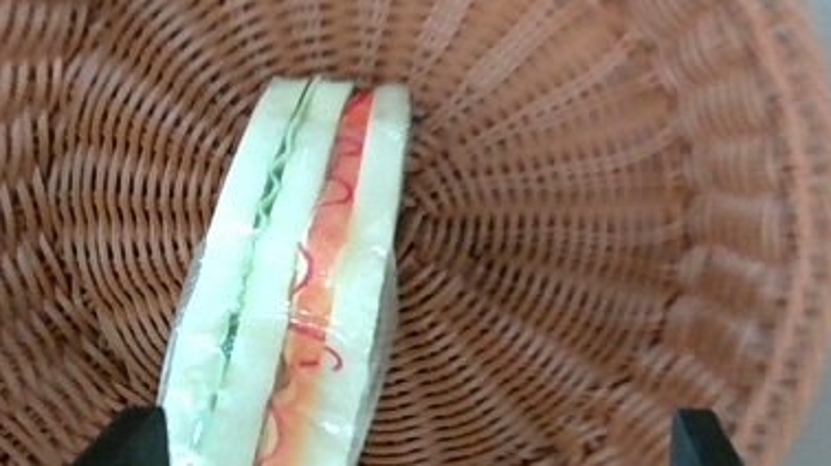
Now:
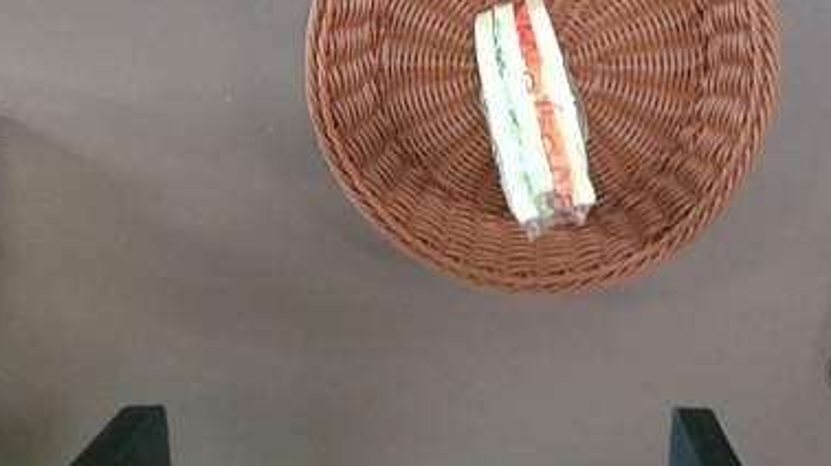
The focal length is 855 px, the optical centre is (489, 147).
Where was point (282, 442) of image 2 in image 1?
out of view
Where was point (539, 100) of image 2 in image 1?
[305, 319]
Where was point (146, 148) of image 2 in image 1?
out of view
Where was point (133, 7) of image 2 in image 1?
out of view
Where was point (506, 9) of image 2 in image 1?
[335, 91]
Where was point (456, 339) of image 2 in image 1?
out of view
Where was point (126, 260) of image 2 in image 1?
out of view
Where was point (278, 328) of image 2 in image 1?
out of view
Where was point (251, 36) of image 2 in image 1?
out of view
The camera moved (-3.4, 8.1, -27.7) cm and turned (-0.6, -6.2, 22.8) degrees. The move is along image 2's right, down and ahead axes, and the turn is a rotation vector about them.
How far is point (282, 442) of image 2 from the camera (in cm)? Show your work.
In image 1: out of view, so can't triangulate
Depth ~ 65.5 cm
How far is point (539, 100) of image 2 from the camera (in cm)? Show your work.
In image 1: (305, 319)
Lens distortion: small
Without the rotation = (305, 319) rotated by (0.6, 6.2, -22.8) degrees = (475, 347)
Shift in y = 347 - 100 = 247 px
Pixels from centre = 347 - 147 = 200 px
Depth = (focal length * move down - pixels from centre * move ahead) / shift = (855 * 8.1 - 200 * (-27.7)) / 247 = (6925.5 - (-5540)) / 247 = 12465.5 / 247 = 50.5 cm
